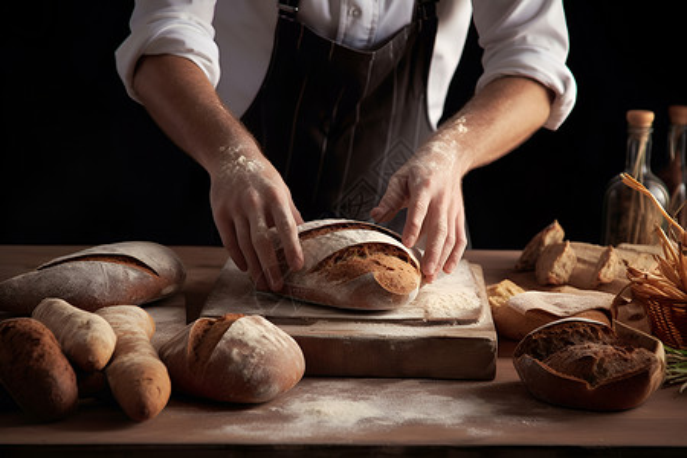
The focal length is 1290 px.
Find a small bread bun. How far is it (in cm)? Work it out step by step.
Location: (590, 365)
Edge pixels: (513, 359), (663, 370)
Span in pixels = sqrt((663 - 513)^2 + (370 - 359)^2) = 150 px
True span: about 16.7 cm
Distance from the camera = focal length * true span / span in pixels = 1290 * 16.7 / 150 = 143.6 cm
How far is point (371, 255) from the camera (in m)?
1.653
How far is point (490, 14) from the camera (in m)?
2.078
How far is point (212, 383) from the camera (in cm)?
141.7
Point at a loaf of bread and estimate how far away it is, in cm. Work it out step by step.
Location: (353, 266)
Edge pixels: (278, 255), (420, 274)
Span in pixels = sqrt((420 - 278)^2 + (274 - 255)^2) = 143 px
True span: about 18.1 cm
Distance from the camera = focal length * true span / span in pixels = 1290 * 18.1 / 143 = 163.3 cm
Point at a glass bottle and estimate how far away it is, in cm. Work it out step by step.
Location: (628, 200)
Edge pixels: (628, 241), (643, 110)
Span in pixels = sqrt((643 - 628)^2 + (241 - 110)^2) = 132 px
True span: about 20.3 cm
Distance from the camera = focal length * true span / span in pixels = 1290 * 20.3 / 132 = 198.4 cm
